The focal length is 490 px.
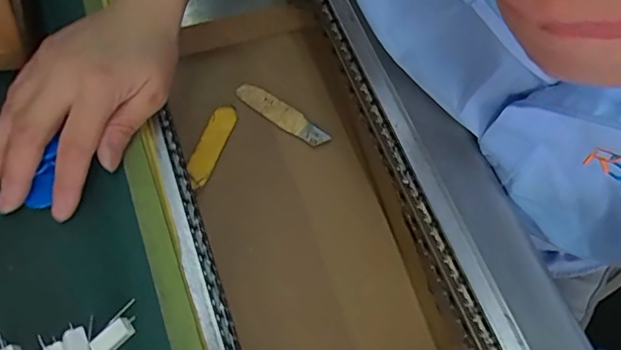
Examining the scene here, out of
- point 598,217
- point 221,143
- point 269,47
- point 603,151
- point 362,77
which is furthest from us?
point 269,47

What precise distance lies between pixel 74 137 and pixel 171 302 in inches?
4.36

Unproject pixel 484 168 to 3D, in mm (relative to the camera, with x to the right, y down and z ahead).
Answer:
(113, -4, 320)

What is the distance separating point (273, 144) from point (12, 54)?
0.214m

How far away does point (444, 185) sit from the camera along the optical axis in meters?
0.318

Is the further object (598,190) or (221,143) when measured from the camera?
(221,143)

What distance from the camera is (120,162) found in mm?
302

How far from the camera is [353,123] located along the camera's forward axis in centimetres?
44.9

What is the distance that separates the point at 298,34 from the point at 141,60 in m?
0.222

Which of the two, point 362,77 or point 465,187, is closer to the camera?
point 465,187

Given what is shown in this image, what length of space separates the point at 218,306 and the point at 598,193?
0.232 m

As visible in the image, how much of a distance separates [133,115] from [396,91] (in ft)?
0.560

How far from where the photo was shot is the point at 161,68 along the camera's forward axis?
31.1 cm

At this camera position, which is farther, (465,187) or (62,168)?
(465,187)

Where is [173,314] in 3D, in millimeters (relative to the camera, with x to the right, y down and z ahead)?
(-76, 77, 273)

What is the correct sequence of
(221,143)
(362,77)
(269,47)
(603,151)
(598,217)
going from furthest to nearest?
(269,47) → (221,143) → (362,77) → (598,217) → (603,151)

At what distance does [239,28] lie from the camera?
481 millimetres

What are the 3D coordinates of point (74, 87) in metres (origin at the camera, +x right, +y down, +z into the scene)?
(-0.137, -0.051, 0.287)

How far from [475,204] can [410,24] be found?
0.392ft

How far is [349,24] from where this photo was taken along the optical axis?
366 mm

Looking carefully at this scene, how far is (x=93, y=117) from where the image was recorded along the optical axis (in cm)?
28.8

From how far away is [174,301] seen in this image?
276 millimetres

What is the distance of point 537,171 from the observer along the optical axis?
0.291 m
